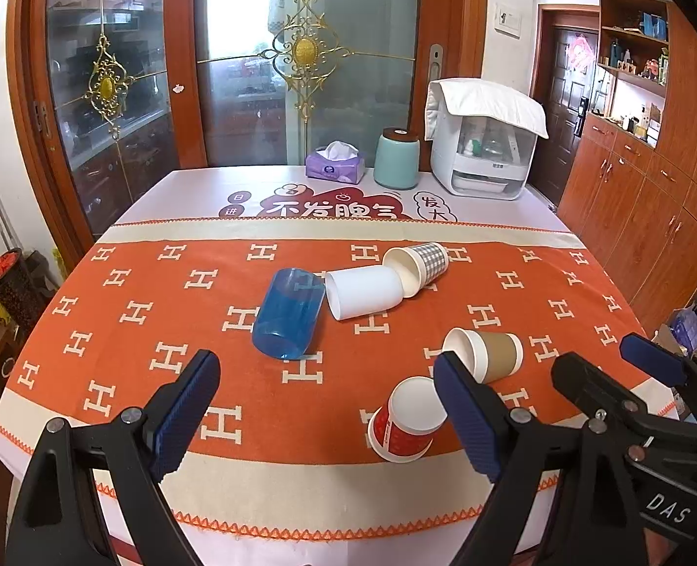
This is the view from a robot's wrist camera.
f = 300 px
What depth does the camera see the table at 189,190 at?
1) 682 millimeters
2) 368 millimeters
1
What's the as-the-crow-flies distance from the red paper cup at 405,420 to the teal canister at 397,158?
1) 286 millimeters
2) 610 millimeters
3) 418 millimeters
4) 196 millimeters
2
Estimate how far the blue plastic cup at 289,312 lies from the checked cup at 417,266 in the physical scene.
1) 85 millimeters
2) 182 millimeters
2
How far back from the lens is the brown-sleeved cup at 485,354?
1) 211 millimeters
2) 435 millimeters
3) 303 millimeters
3
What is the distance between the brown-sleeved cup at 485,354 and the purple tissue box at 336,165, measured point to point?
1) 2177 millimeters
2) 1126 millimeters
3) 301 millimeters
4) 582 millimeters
4
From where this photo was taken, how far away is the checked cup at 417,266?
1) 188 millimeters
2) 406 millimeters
2
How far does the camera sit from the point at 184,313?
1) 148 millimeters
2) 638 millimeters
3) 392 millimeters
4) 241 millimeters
3
